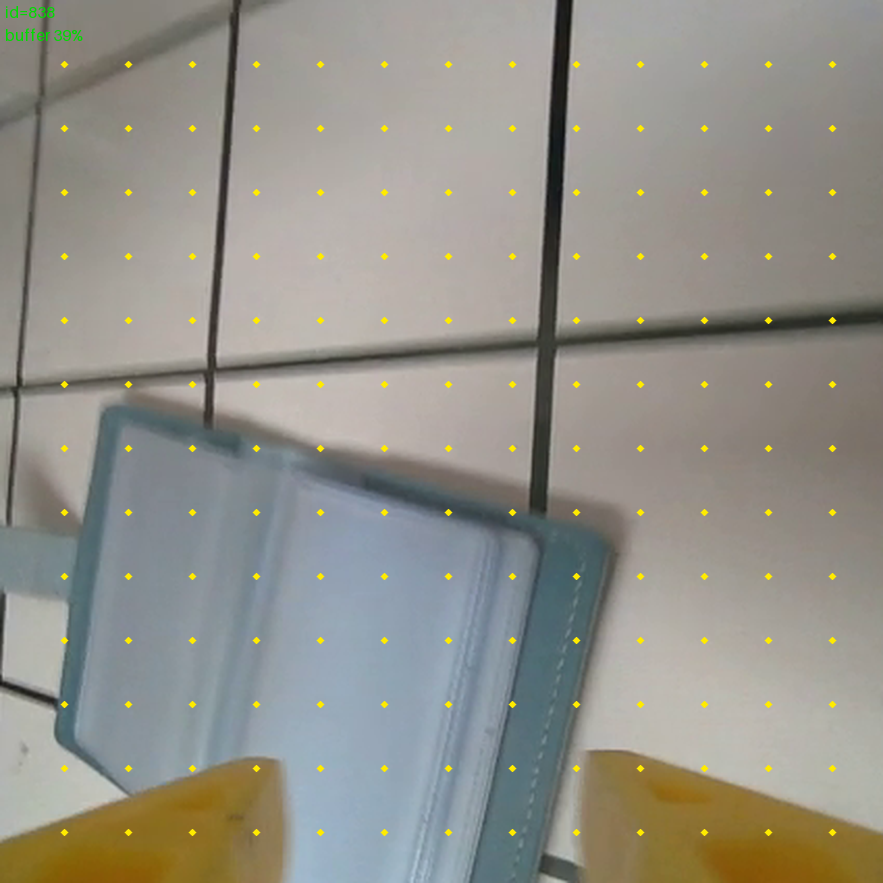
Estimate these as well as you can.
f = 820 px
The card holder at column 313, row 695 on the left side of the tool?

yes

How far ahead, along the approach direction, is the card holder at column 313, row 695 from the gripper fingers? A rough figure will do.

approximately 8 cm

